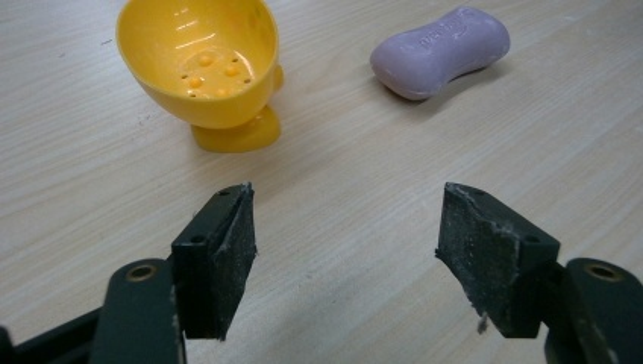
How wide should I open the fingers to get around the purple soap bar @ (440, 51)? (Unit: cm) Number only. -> 3.8
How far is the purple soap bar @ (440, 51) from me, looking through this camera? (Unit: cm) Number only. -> 19.1
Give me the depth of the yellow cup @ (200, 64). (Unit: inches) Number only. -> 7.5
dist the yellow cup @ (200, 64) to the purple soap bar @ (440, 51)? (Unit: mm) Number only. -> 140
